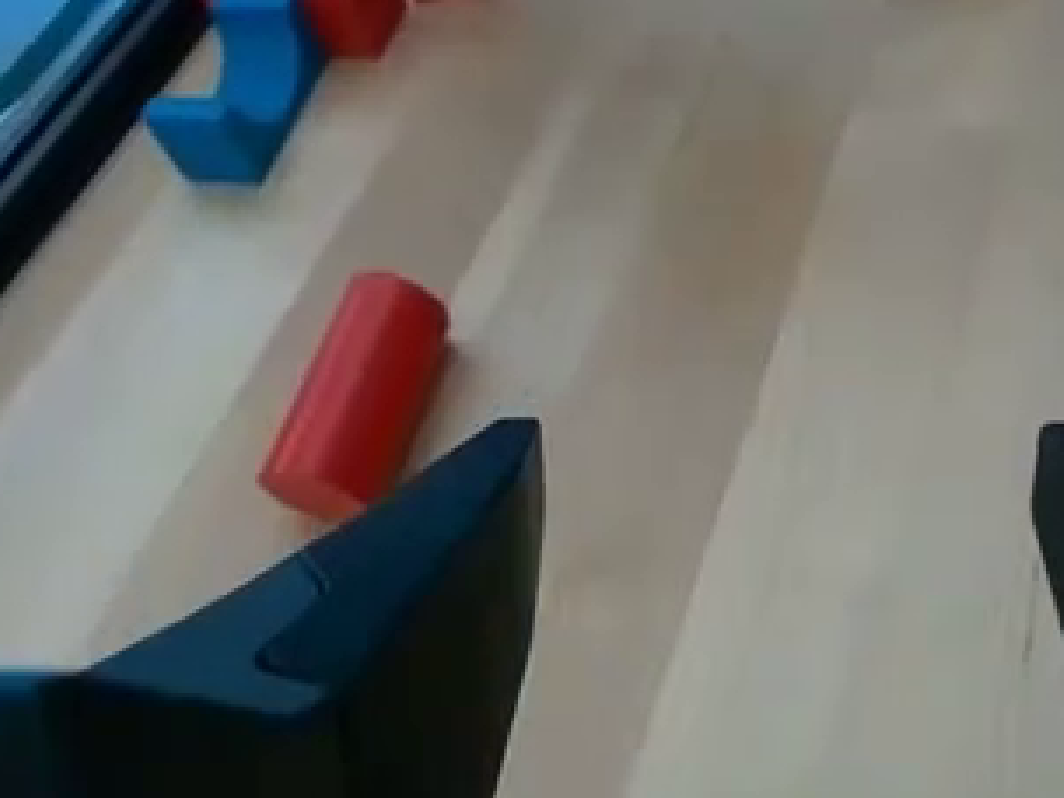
[request] Would tapping the red cylinder seen at 372,376 from the left move it closer to the middle of the image?
[reply] yes
[request] Scanning the photo bottom row first and moving up, which gets encountered earlier, the red cylinder seen at 372,376 or the blue notched block seen at 222,131?
[reply] the red cylinder
[request] Would the blue notched block seen at 222,131 survive a crop that discards the right half of the image?
[reply] yes
